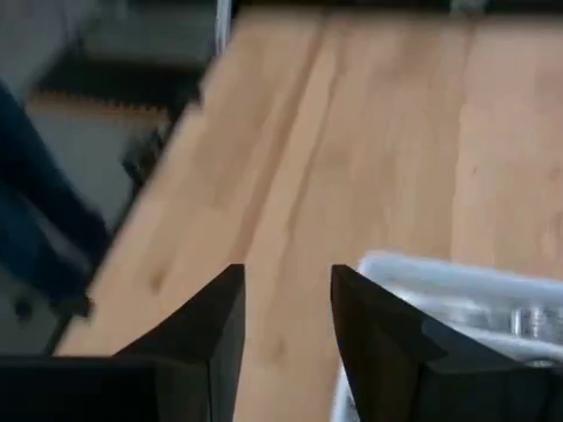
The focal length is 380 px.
sensor-to-point at (242,93) distance: 62.2 cm
the point at (256,145) / the point at (453,237) distance: 29.0 cm
the point at (119,333) camera distance: 43.9 cm
the point at (453,237) compared to the point at (256,145), nearer: the point at (453,237)
straight-line distance the point at (329,142) to the point at (527,335): 32.6 cm
